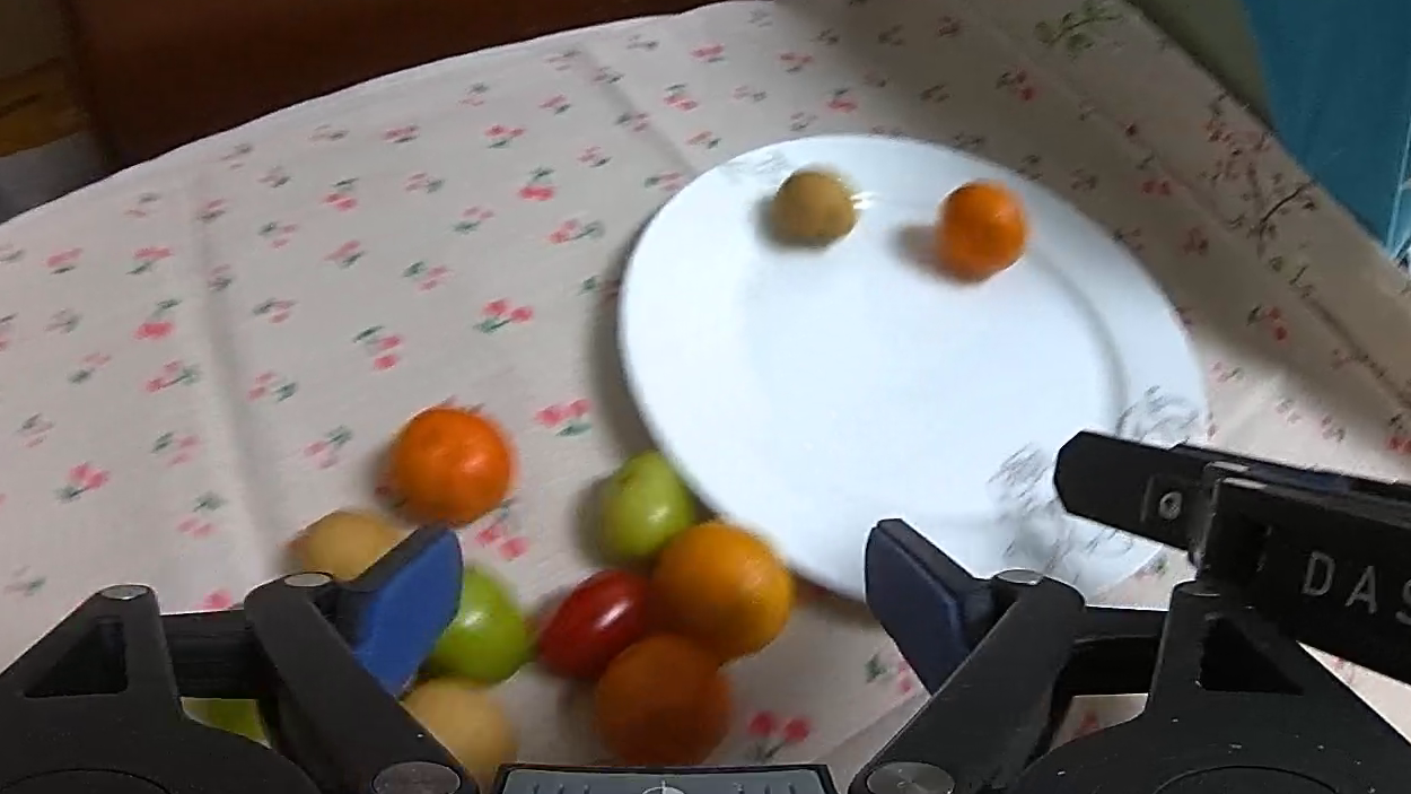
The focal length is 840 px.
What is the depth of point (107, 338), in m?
0.258
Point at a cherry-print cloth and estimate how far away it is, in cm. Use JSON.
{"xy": [140, 382], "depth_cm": 24.8}
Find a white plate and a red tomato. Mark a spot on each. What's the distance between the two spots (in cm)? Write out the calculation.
White plate: at (830, 392), depth ~ 26.2 cm
Red tomato: at (597, 617), depth ~ 19.7 cm
Gap across the image ~ 8.5 cm
Depth gap = 26.2 - 19.7 = 6.5 cm
Straight-line distance = sqrt(gap across the image**2 + depth gap**2) = sqrt(8.5**2 + 6.5**2) = 10.7 cm
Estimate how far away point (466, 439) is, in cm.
21.9
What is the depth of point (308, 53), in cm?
38.0
